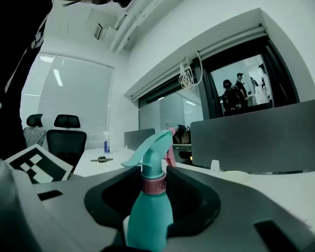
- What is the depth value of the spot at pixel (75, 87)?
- About 1.172 m.
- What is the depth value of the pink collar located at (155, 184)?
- About 0.094 m.
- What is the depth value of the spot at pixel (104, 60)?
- About 1.485 m.
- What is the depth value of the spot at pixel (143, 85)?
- About 1.394 m.
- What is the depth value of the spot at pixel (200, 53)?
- About 0.732 m.
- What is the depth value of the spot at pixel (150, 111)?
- About 2.038 m.
